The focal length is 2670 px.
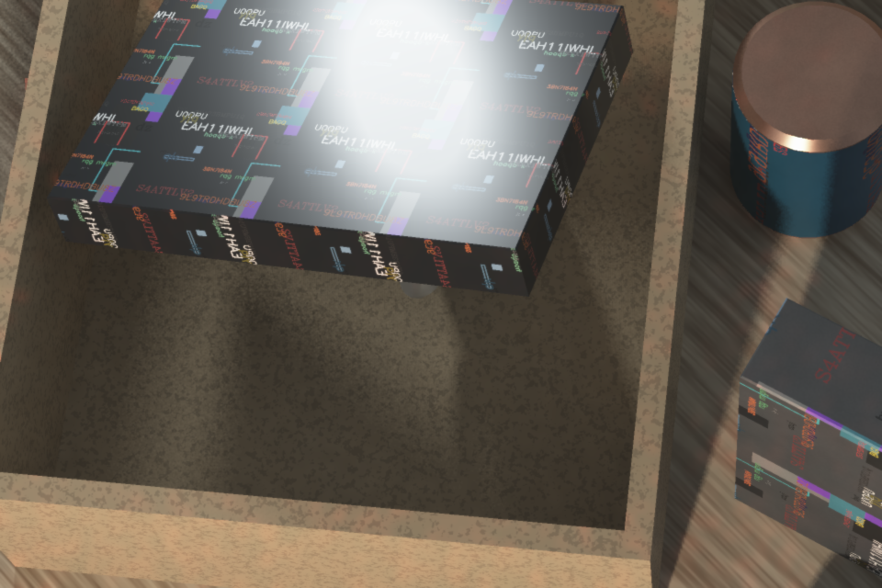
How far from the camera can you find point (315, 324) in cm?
127.6

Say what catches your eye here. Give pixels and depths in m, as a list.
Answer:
- can (808, 119): 1.174 m

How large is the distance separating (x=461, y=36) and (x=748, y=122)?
133mm

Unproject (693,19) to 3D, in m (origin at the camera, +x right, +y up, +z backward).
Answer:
(0.112, 0.122, -1.185)

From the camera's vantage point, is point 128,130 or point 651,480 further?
point 128,130

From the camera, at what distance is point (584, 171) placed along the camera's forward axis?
4.236 feet

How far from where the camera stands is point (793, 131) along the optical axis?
46.16 inches

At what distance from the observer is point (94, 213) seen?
1.164 m

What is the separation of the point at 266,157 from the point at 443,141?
0.257 feet

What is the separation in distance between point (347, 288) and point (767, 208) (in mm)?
204

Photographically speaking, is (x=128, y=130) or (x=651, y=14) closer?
(x=128, y=130)

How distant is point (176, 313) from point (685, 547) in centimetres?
26.9

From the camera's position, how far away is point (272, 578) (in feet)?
3.968

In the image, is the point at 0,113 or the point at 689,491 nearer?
the point at 689,491

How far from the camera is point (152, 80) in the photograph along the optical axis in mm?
1206

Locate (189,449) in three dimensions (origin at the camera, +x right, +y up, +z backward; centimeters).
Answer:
(-11.9, -7.4, -125.9)

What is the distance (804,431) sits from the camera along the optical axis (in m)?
1.084

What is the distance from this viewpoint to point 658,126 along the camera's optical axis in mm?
1296
